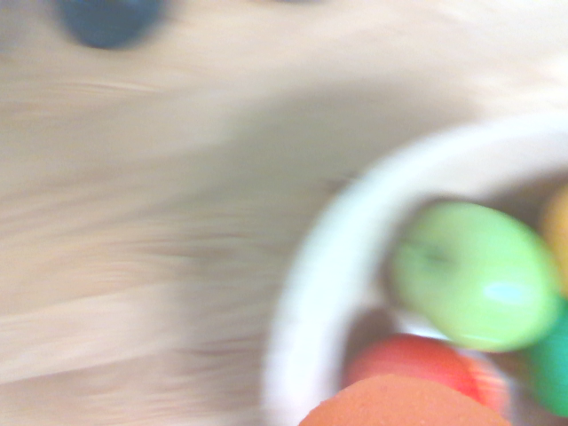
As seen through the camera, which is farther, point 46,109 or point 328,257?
point 46,109

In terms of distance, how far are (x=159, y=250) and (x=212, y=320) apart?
70 millimetres

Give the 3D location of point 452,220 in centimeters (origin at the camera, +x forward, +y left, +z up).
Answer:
(32.9, -10.2, -0.8)

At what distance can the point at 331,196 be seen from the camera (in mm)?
421

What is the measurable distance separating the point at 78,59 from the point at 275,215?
0.694ft

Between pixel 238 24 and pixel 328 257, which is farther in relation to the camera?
pixel 238 24

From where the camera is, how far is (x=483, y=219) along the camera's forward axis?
0.323 metres

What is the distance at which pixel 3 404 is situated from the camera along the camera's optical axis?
0.420 metres

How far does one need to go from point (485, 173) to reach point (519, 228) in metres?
0.042

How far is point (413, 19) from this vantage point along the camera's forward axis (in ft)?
1.419

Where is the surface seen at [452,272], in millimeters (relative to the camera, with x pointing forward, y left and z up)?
(318, -98, -38)

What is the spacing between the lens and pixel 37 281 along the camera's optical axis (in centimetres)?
43.1

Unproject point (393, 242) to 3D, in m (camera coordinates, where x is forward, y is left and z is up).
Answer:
(0.359, -0.072, -0.023)

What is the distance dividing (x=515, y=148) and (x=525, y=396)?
179 millimetres

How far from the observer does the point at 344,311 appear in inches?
13.82

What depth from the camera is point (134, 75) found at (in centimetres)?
44.8

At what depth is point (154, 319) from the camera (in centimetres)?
42.0

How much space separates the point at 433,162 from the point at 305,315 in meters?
0.122

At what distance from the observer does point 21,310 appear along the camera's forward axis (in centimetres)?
42.9

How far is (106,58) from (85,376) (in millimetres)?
257
